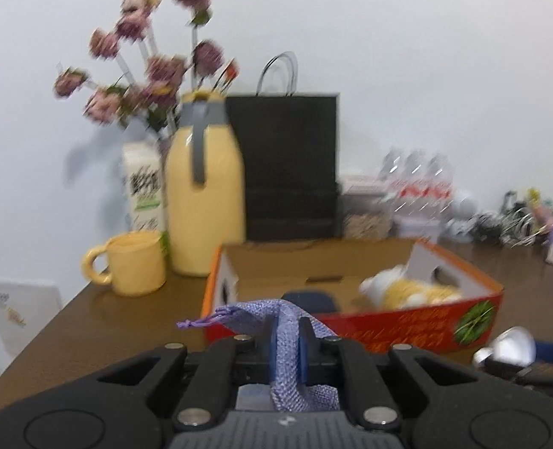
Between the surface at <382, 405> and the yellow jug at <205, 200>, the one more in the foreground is the surface at <382, 405>.
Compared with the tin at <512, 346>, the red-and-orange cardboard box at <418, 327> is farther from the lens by 0.085 m.
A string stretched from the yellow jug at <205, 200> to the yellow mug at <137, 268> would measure 0.152 m.
